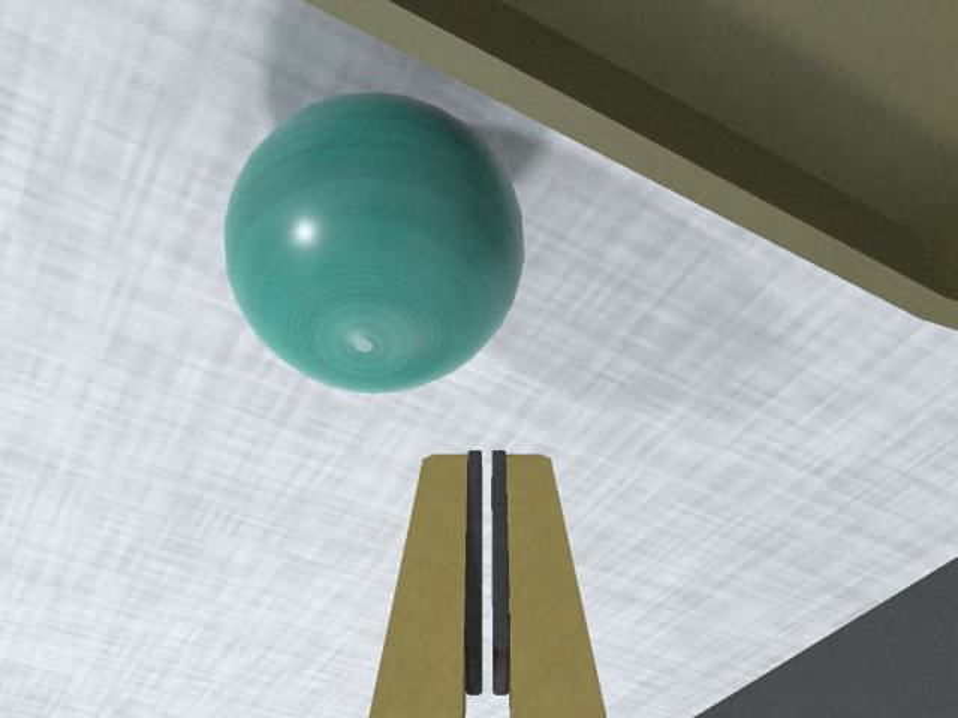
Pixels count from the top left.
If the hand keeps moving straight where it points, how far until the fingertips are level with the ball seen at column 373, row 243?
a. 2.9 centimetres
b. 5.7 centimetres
b
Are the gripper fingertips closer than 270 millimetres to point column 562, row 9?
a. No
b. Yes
b
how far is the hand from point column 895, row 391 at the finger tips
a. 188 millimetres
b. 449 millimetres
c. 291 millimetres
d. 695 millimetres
a
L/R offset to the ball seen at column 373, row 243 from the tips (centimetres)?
1.9 centimetres left
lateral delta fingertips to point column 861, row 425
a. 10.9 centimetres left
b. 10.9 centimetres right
b
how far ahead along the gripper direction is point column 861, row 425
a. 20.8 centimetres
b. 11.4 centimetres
b
